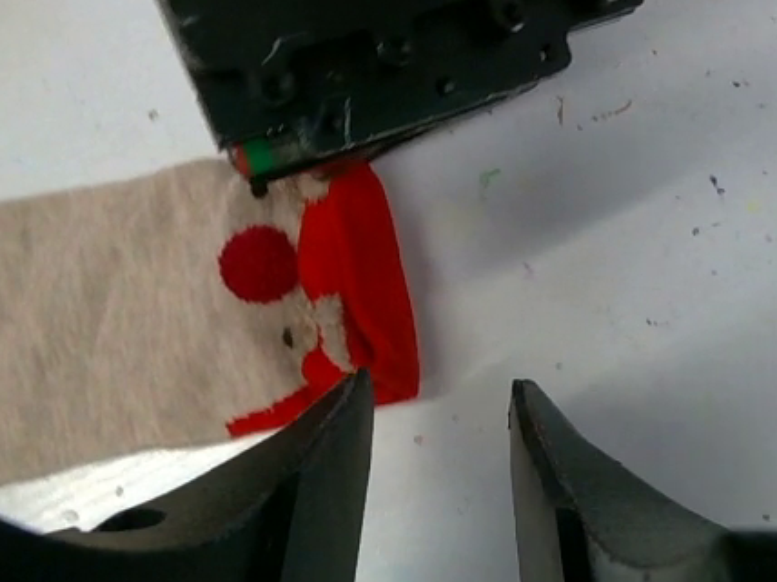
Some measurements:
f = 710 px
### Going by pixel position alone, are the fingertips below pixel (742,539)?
No

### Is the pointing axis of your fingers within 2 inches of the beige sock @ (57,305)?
No

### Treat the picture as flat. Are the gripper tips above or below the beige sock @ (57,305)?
Below

